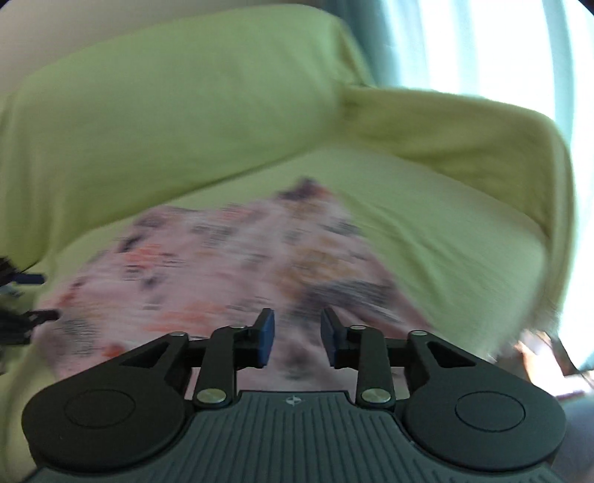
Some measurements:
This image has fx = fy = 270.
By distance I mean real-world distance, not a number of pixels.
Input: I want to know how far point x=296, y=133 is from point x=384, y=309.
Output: Looks like 535 mm.
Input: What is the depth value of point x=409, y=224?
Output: Somewhere near 344 mm.
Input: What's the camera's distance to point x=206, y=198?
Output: 534 mm or so.
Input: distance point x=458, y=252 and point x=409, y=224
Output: They're about 77 mm apart.
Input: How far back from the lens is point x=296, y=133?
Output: Maybe 645 mm.
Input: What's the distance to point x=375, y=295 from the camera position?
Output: Roughly 249 mm.
